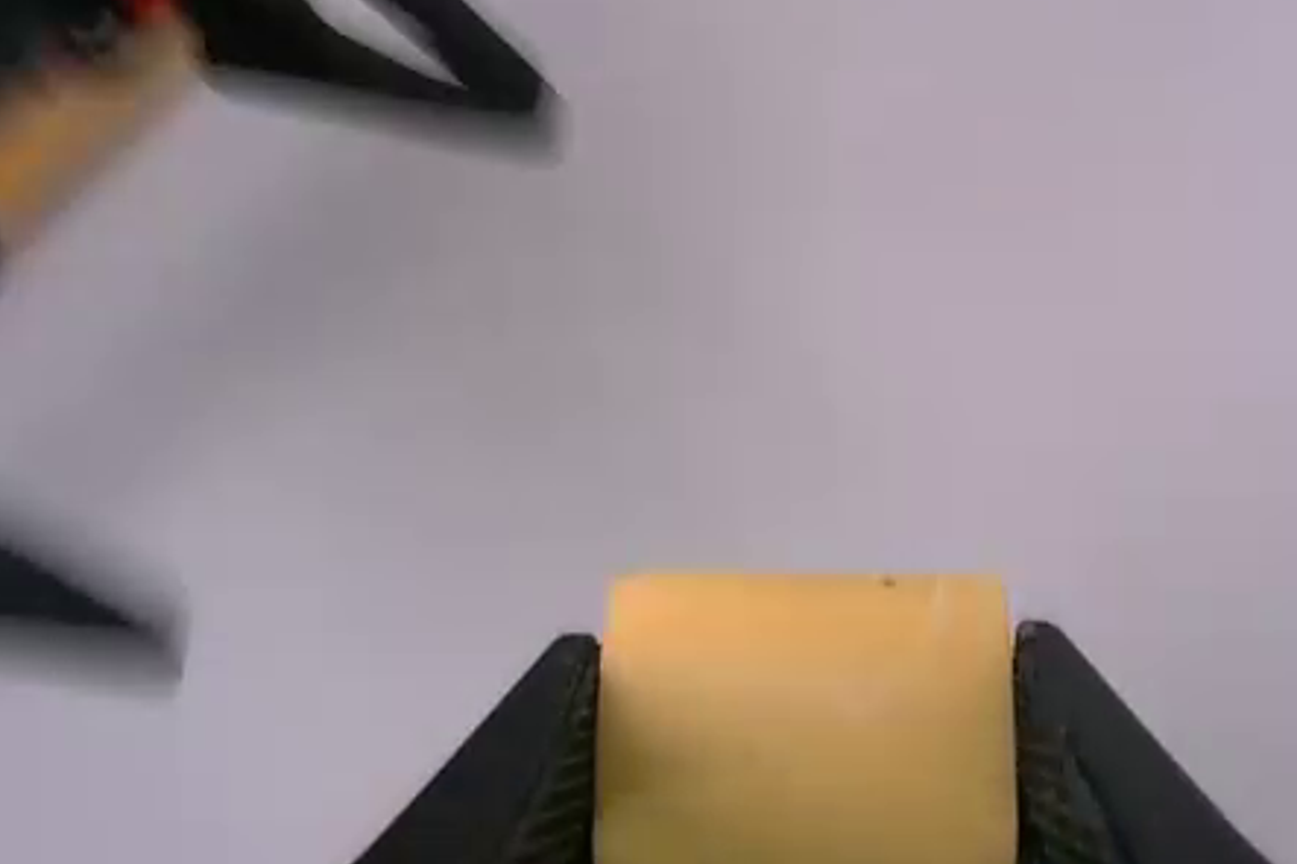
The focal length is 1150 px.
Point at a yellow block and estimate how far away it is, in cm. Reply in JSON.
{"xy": [806, 798], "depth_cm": 8.3}
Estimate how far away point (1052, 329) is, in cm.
31.4
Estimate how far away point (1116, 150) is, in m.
0.334
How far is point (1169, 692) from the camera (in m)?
0.266
